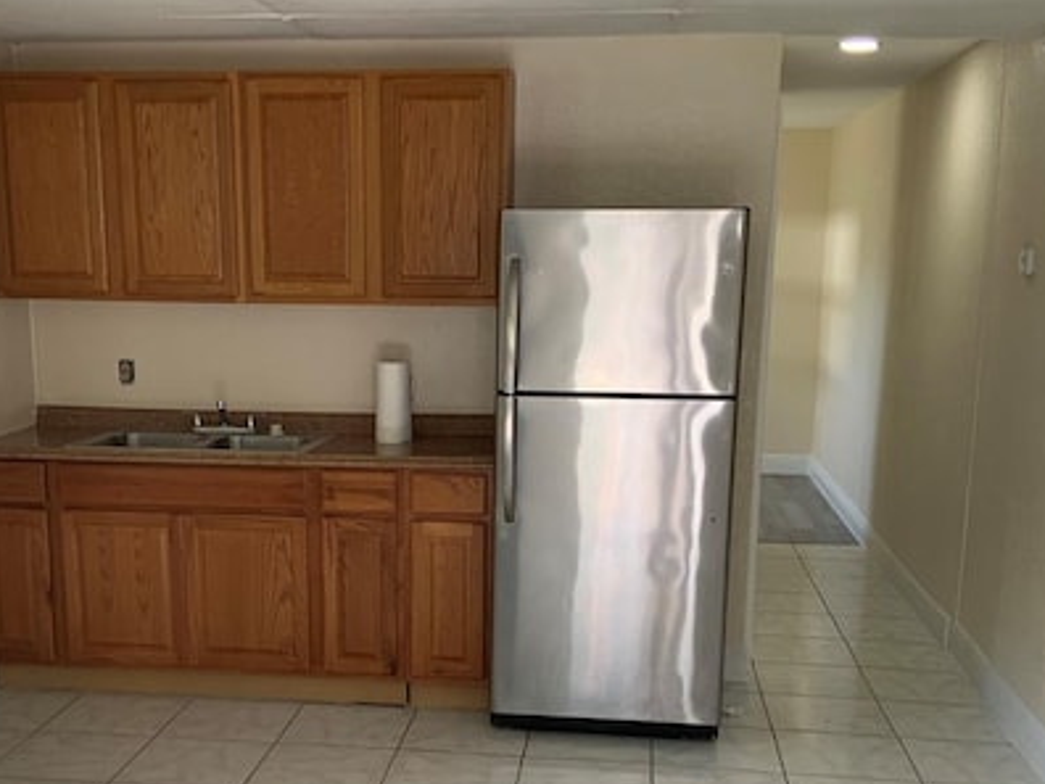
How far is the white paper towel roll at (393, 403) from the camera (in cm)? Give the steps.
Opposite edges: (393, 359), (393, 446)
Physical size ≈ 30.5 cm
Size in pixels = 446 − 359 = 87 px
Focal length ≈ 1330 px
Depth = focal length × physical size ÷ size in pixels = 1330 × 30.5 ÷ 87 = 466.3 cm
